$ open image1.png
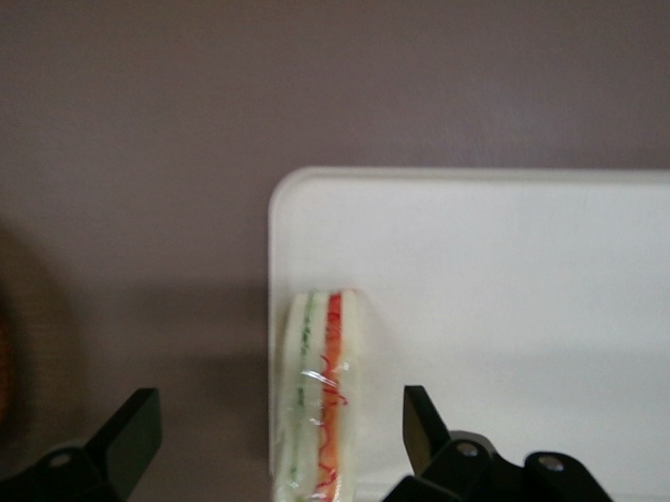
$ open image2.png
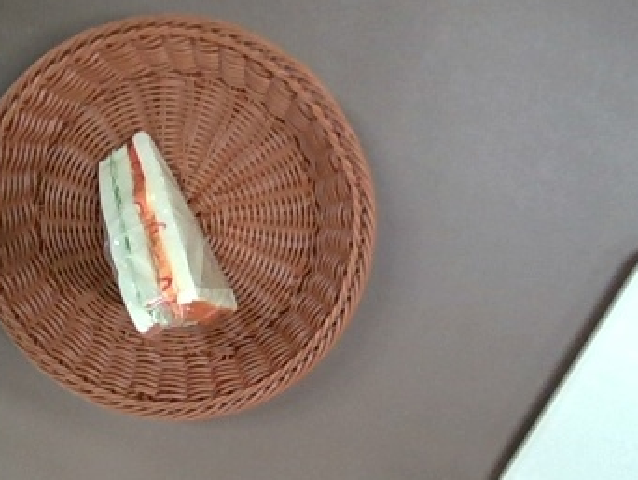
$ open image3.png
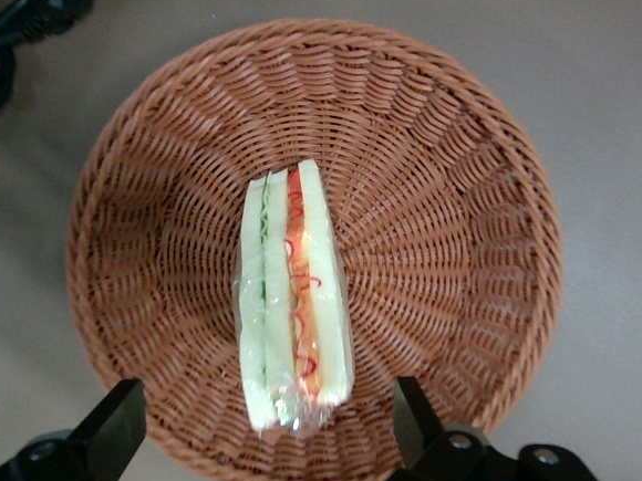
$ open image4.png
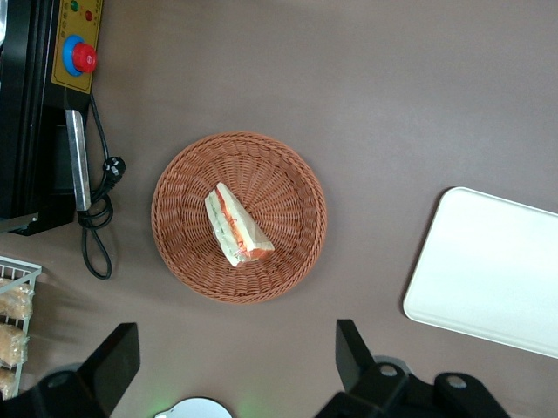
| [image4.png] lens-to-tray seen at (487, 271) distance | 0.630 meters |
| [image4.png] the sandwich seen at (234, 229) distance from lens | 0.519 meters |
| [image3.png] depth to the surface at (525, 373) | 0.255 meters |
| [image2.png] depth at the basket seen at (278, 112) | 0.534 meters |
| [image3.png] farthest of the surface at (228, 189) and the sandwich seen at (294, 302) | the surface at (228, 189) |
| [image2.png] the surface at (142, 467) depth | 0.605 meters |
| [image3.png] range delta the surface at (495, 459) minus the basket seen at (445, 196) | -0.180 meters |
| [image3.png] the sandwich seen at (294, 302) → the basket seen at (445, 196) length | 0.135 meters |
